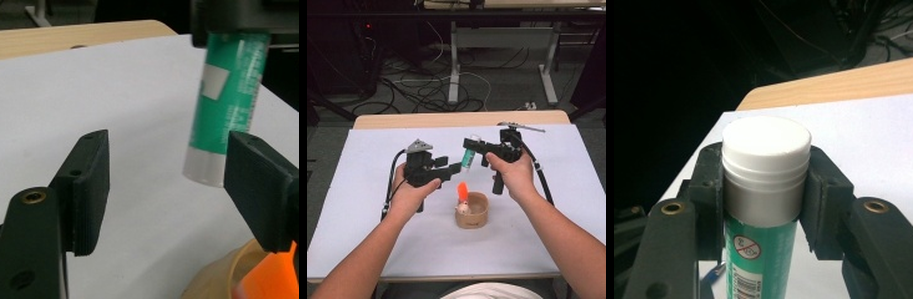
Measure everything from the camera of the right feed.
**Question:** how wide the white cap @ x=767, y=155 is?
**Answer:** 24 mm.

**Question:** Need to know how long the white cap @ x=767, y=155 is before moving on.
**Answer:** 36 mm.

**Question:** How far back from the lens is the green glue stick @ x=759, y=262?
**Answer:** 91 mm.

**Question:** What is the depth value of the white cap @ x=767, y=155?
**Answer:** 75 mm.

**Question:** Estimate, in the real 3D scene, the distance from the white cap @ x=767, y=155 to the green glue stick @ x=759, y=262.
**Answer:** 40 mm.

